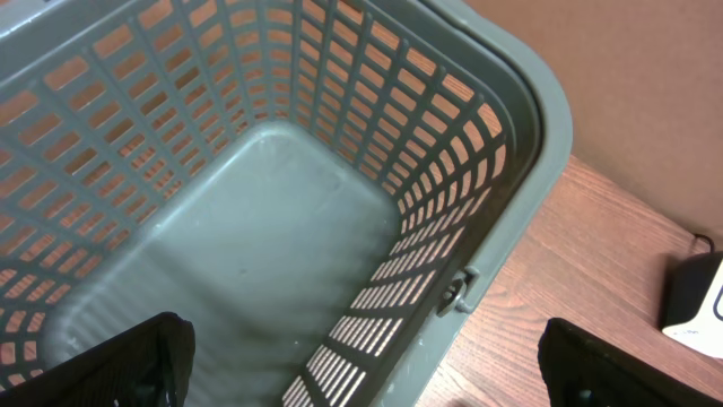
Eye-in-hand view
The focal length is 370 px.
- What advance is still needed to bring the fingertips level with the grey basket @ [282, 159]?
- 37.6 centimetres.
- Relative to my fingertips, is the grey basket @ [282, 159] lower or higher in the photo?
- Higher.
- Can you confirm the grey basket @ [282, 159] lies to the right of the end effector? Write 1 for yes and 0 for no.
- 0
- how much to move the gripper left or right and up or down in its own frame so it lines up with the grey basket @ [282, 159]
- Left by 10.2 centimetres, down by 8.4 centimetres.
